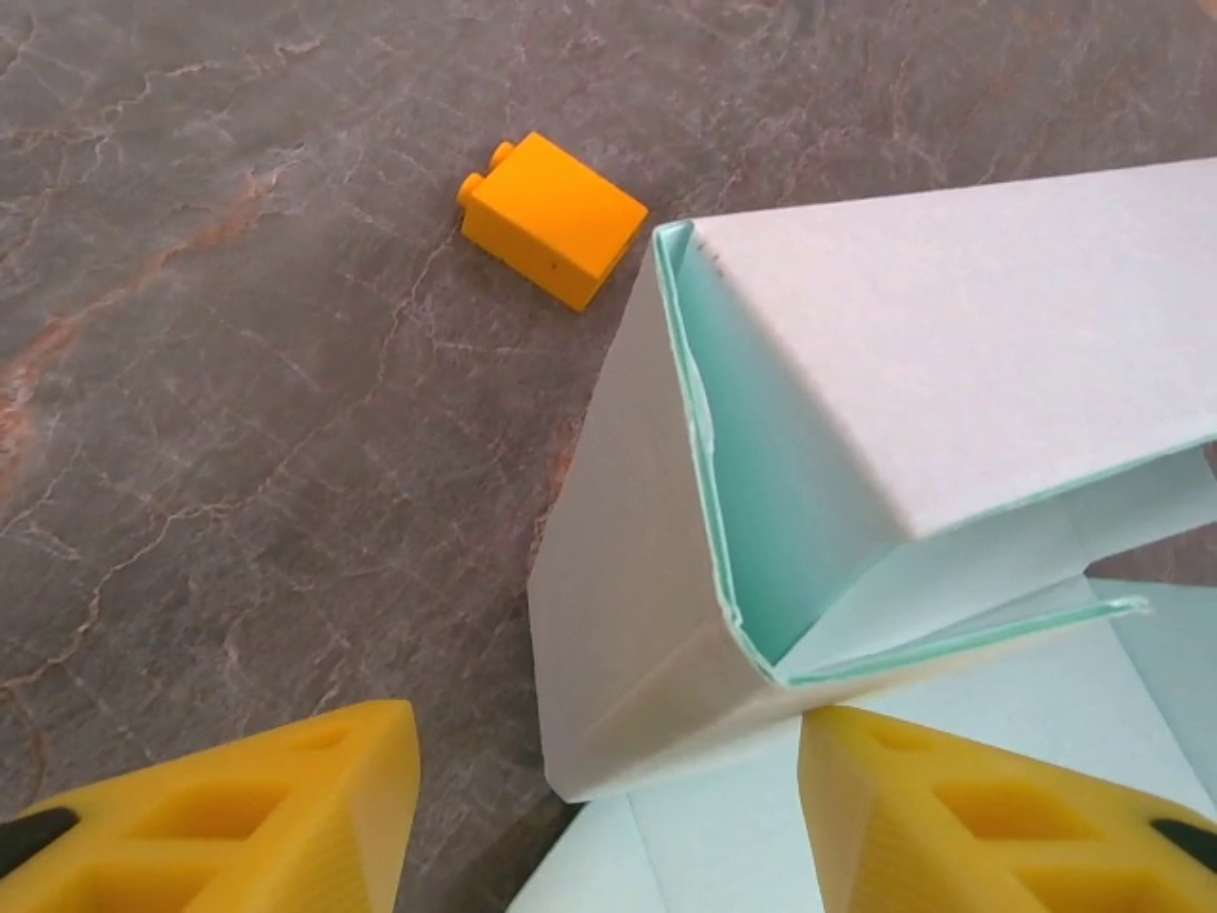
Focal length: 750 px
the little orange block near (542, 210) span across - 3.9 cm
depth of the paper box near (877, 423) - 6.7 cm
